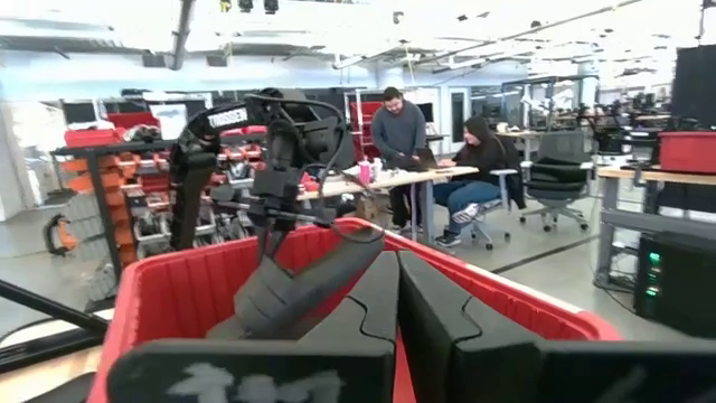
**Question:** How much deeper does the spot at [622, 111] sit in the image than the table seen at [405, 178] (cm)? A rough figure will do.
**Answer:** Approx. 263 cm

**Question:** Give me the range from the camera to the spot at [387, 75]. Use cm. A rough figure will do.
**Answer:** Approx. 583 cm

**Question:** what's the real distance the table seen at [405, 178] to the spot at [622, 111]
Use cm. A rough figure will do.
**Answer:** Approx. 468 cm

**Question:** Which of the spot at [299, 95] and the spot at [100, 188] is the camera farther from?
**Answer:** The spot at [100, 188]

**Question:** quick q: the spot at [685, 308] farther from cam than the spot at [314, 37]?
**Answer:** Nope

